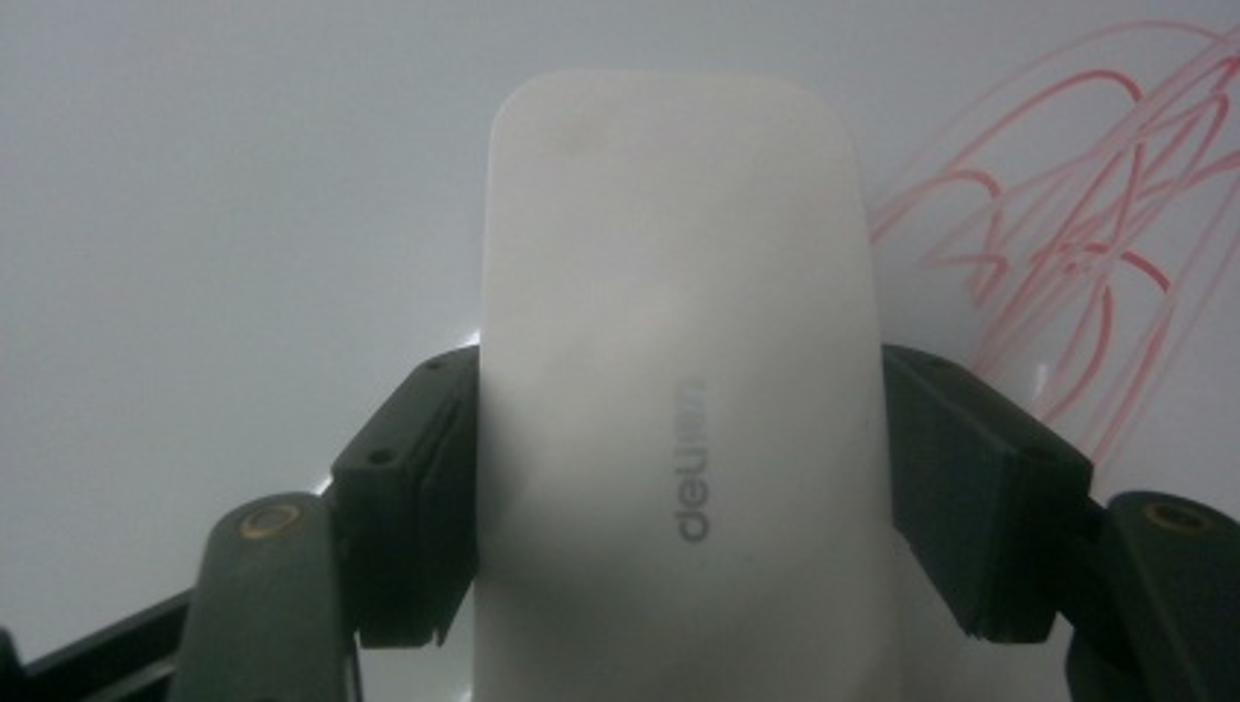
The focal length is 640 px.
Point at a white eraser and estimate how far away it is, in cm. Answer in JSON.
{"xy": [685, 519], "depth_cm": 8.6}
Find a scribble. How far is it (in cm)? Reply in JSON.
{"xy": [1083, 247], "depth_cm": 13.0}
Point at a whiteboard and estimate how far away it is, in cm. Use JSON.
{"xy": [244, 138], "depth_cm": 12.6}
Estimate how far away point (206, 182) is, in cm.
12.4
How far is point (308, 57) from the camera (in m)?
0.13
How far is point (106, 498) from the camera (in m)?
0.11
